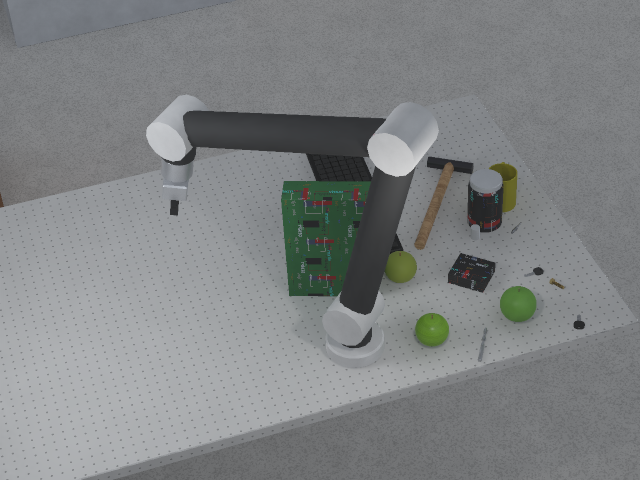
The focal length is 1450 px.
Question: From the camera, how far is the box seen at 471,272?
Answer: Maybe 10.5 ft.

Question: Report the depth value at the hammer seen at 439,193.
Answer: It's roughly 11.2 ft from the lens.

Question: I need the actual distance from the box seen at 471,272 to the jar seen at 485,200, not the on-screen one.
Answer: Best guess: 0.6 ft.

Question: Which one is more distant from the lens: pixel 320,159 or pixel 331,232?
Answer: I think pixel 320,159.

Question: How far off is pixel 432,214 from pixel 331,232?
Answer: They're about 1.2 ft apart.

Question: How far away from the viewer does the jar seen at 485,200 sit?
Answer: It's 10.7 ft away.

Question: Would you say pixel 9,95 sits under 8 ft away from the camera? Yes or no?
Answer: No.

